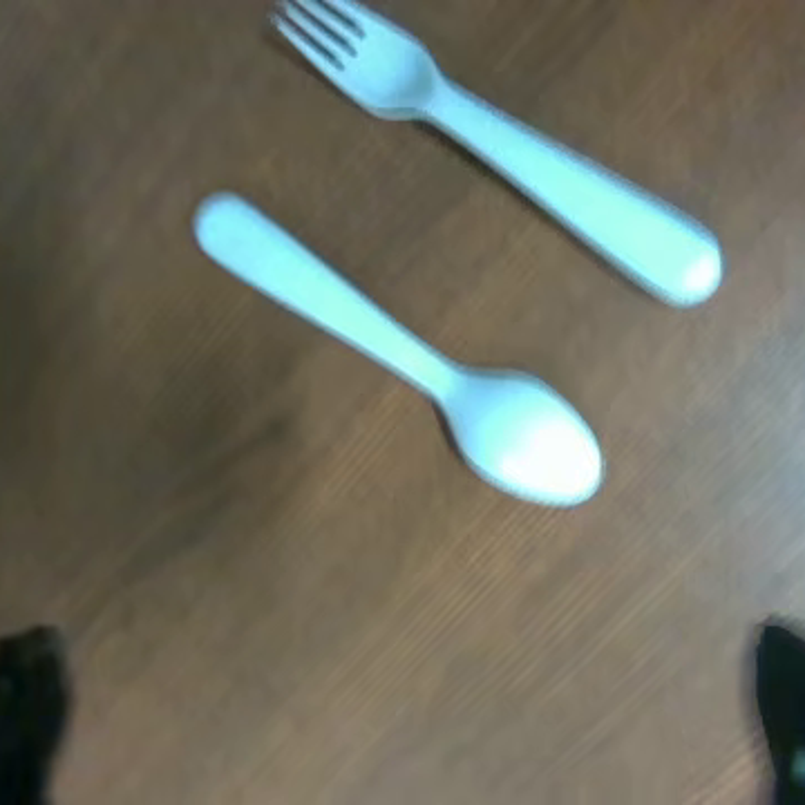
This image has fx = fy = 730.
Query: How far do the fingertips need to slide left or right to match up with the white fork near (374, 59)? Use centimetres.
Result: Left: 0.6 cm
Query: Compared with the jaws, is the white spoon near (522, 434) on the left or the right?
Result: Right
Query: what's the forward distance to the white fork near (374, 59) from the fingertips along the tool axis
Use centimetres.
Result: About 18.6 cm
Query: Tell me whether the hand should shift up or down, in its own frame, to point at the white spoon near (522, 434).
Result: Down
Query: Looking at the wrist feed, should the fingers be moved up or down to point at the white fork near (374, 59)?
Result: Up
